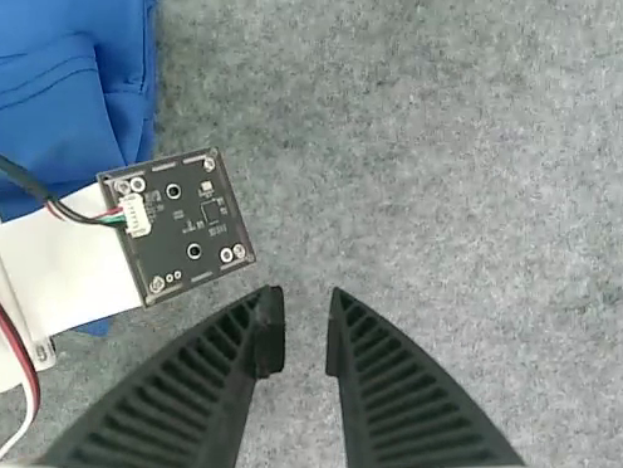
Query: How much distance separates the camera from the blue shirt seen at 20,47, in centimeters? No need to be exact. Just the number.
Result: 24
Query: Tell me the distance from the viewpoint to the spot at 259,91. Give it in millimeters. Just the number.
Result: 265
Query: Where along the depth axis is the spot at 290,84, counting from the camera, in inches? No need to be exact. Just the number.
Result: 11
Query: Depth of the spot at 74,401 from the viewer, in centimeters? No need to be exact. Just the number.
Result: 27
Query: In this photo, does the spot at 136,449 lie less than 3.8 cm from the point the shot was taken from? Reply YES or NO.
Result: NO
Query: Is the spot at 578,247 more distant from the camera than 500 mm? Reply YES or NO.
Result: NO
